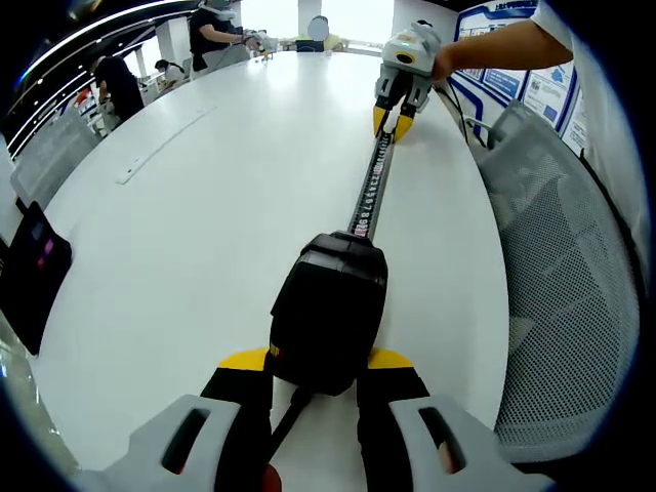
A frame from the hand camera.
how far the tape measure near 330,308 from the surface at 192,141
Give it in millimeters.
about 404 millimeters
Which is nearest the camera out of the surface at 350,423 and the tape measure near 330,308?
the tape measure near 330,308
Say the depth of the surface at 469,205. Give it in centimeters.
about 23.7 centimeters
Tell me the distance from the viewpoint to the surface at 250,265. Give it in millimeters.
about 185 millimeters
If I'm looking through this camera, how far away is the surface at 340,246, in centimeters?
about 9.0 centimeters
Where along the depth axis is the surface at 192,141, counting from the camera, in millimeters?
about 313 millimeters
